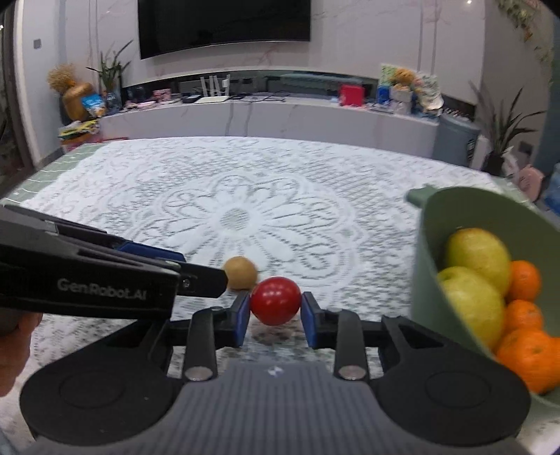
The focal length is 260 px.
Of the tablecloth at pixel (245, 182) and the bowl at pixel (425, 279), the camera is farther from the tablecloth.
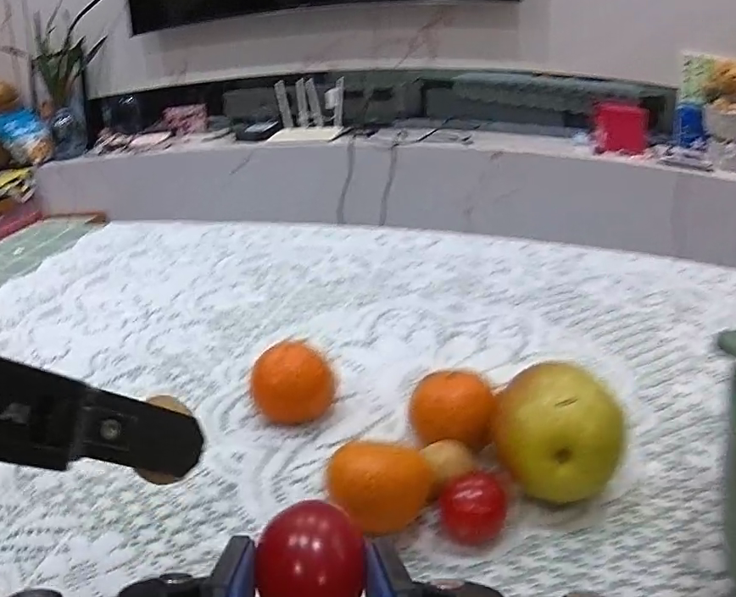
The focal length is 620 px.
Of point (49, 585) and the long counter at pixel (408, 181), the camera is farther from the long counter at pixel (408, 181).
